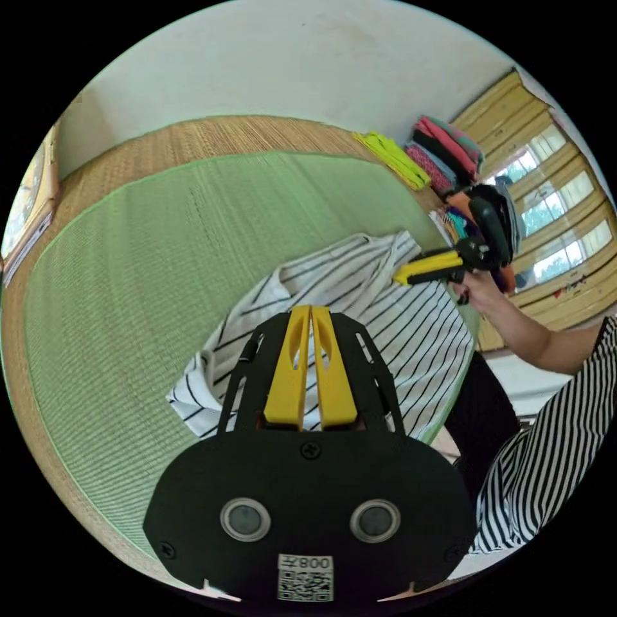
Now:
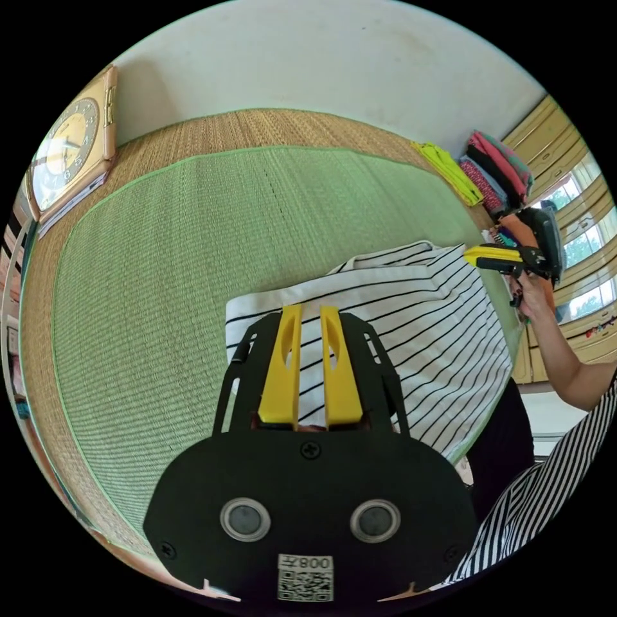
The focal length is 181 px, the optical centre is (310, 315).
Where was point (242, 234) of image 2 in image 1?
[170, 261]
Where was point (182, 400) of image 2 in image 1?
[144, 428]
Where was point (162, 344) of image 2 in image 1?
[117, 380]
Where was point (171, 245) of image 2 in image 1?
[109, 283]
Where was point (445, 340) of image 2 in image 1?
[390, 332]
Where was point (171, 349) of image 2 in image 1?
[126, 384]
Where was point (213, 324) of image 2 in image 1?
[154, 355]
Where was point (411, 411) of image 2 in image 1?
hidden
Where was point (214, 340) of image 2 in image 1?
[158, 370]
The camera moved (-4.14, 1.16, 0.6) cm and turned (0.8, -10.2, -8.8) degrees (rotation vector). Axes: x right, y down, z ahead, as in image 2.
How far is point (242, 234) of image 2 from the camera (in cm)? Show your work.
Match in image 1: (170, 261)
Lens distortion: too large to triangulate
Depth by eye ≈ 18.6 cm
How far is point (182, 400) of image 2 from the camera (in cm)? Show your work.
Match in image 1: (144, 428)
Lens distortion: too large to triangulate
Depth by eye ≈ 13.5 cm
